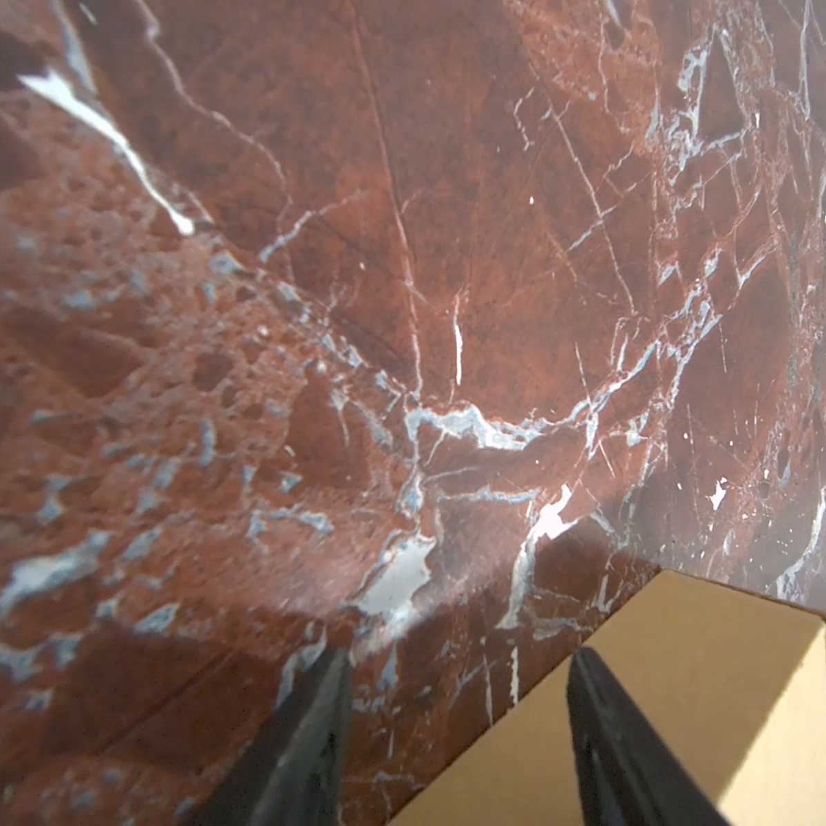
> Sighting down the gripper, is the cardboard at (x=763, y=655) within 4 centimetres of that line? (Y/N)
N
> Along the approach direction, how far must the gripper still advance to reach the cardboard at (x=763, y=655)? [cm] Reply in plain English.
The gripper's remaining advance to be level with the cardboard at (x=763, y=655) is 2.0 centimetres.
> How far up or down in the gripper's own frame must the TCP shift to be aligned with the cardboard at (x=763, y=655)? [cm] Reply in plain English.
The up/down move of the end effector in its own frame that lines it up with the cardboard at (x=763, y=655) is 2.1 centimetres down.
